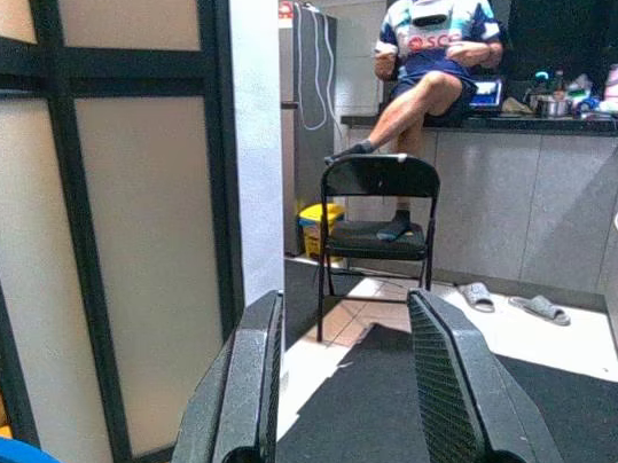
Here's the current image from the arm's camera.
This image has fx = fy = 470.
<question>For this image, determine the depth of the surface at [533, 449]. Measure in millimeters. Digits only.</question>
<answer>68</answer>
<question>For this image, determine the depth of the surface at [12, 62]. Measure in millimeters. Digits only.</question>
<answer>716</answer>
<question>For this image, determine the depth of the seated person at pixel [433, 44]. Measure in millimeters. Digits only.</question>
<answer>1820</answer>
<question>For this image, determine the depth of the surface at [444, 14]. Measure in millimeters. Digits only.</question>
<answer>1795</answer>
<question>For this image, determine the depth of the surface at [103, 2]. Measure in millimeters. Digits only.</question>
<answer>838</answer>
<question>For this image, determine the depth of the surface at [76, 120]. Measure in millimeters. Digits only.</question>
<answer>853</answer>
